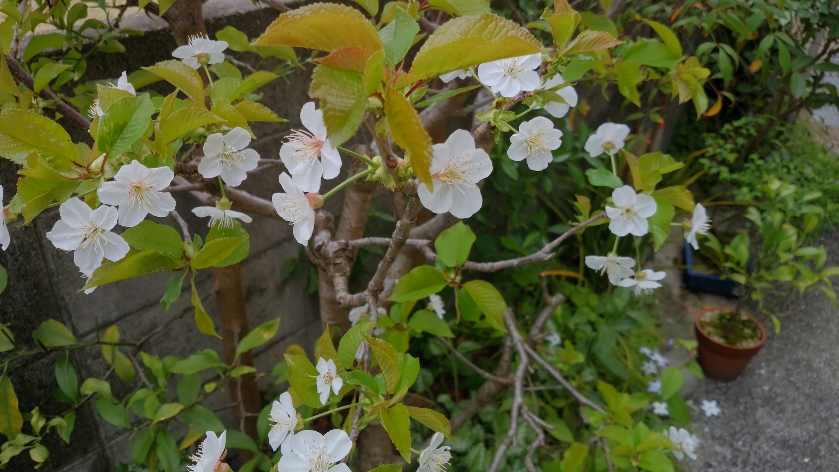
How far are the small white flower @ (456, 176) and the green leaf @ (472, 44) from each other?
~3 inches
How much distance separates the camera from the small white flower @ (456, 176)?
~14 inches
I'd like the distance from the camera to the green leaf @ (472, 44).
~12 inches
Point (188, 258) is how far from the camera?
~16 inches
